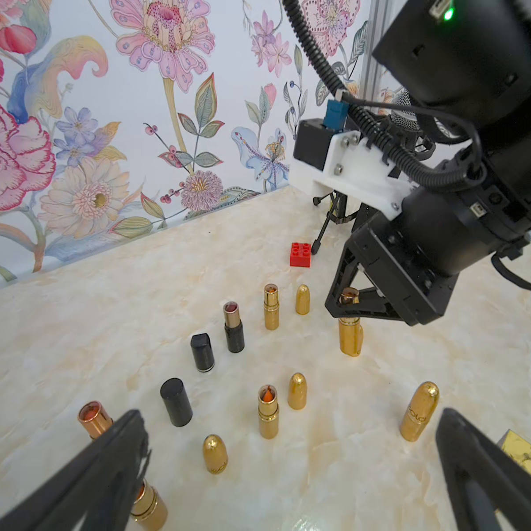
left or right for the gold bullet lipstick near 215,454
The answer is left.

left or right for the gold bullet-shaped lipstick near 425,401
The answer is right.

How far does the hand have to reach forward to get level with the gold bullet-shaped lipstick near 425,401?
4.3 in ahead.

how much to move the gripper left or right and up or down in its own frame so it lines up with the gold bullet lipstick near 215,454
Aligning the claw with the gold bullet lipstick near 215,454 in the gripper's frame takes 2.5 in to the left and 6.3 in down.

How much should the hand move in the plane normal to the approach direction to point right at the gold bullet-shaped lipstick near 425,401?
It's 4.3 in to the right and 4.9 in down in the gripper's frame.

